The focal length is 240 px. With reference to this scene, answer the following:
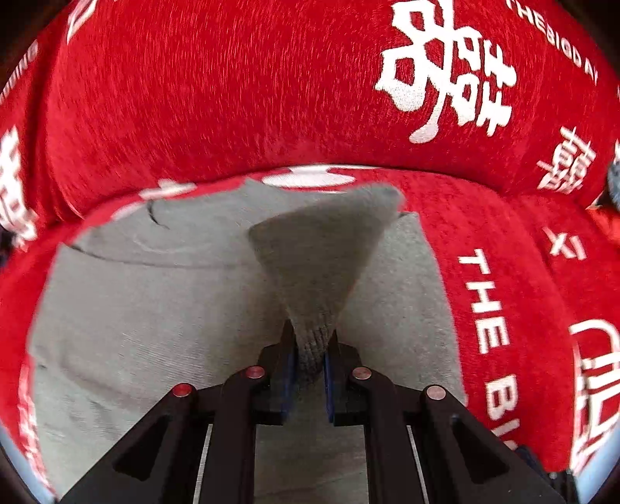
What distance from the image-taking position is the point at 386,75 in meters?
0.160

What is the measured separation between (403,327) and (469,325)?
0.063 metres

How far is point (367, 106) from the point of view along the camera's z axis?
18.6 centimetres

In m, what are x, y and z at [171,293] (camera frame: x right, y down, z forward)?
(-0.112, 0.023, 0.167)

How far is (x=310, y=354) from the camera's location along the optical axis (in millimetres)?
94

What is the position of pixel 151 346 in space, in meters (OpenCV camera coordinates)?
(-0.119, 0.060, 0.141)

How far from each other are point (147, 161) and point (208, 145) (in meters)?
0.086

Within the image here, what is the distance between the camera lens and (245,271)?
17.6 centimetres

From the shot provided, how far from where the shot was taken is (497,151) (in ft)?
0.703

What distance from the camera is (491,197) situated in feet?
0.855

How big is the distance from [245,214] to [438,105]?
0.224 meters

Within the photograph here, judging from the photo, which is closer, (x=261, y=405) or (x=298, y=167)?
(x=261, y=405)

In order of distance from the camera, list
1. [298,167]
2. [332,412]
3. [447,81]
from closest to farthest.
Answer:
[332,412] → [447,81] → [298,167]

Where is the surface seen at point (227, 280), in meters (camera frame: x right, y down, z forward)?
(-0.064, 0.012, 0.172)

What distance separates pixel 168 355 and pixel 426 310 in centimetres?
18.4

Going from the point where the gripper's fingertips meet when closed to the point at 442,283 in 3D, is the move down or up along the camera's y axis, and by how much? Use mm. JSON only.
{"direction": "up", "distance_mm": 20}

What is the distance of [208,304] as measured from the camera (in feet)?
0.528

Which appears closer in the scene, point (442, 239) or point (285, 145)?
point (442, 239)

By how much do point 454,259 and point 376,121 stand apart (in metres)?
0.152

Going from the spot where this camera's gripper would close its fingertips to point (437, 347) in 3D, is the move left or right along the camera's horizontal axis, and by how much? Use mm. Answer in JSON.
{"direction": "right", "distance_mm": 81}

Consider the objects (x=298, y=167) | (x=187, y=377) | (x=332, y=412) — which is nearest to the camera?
(x=332, y=412)

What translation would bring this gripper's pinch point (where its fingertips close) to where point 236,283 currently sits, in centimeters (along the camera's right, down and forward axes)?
(-5.6, -2.1, 4.0)

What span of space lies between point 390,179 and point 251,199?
159mm

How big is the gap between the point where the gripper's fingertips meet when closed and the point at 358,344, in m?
0.032

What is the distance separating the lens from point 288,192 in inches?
8.73

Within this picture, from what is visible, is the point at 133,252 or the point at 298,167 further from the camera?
the point at 298,167

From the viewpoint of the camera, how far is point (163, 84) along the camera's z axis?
14.5 cm
